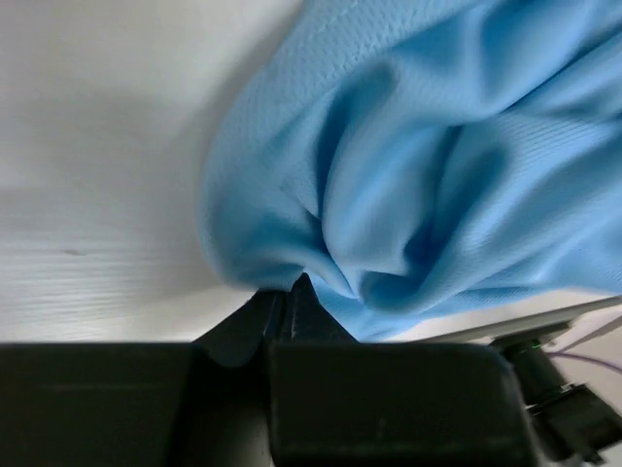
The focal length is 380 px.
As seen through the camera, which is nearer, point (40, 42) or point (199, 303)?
point (40, 42)

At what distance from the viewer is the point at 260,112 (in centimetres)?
9.0

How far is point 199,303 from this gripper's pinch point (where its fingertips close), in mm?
40

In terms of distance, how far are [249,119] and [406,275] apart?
0.087 metres

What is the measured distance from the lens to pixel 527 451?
0.030 m

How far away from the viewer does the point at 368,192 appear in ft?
0.384

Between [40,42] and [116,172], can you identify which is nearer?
[40,42]

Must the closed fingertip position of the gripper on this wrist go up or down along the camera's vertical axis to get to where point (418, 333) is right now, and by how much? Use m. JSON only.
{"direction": "down", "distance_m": 0.061}

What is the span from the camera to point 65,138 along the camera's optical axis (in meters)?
0.085

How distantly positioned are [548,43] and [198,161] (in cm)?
9.2

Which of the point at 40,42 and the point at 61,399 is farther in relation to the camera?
the point at 40,42

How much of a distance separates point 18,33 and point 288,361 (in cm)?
7.6

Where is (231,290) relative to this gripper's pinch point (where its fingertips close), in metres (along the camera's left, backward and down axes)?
(0.024, -0.008, 0.005)

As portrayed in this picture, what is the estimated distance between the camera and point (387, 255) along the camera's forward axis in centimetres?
13.5

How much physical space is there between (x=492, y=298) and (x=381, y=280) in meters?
0.053

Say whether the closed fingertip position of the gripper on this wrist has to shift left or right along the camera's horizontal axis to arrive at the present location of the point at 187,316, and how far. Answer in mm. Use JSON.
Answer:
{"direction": "left", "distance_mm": 44}

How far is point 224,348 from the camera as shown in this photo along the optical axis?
0.076 meters

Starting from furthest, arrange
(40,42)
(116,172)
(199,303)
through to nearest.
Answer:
(199,303)
(116,172)
(40,42)

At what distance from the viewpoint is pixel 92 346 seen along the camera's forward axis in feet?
0.115

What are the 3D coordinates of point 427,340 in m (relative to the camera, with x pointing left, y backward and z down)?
(-0.108, -0.333, 0.090)

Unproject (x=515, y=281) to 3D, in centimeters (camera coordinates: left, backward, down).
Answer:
(-8.3, -14.7, 1.7)

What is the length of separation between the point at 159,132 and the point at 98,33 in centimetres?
2.5

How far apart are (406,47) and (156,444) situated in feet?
0.296

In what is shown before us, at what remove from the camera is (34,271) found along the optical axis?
0.369ft

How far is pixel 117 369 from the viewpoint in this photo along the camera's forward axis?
3.3 cm

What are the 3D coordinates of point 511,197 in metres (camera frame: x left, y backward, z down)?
(-0.065, -0.119, -0.012)

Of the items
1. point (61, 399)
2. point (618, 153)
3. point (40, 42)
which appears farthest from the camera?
point (618, 153)
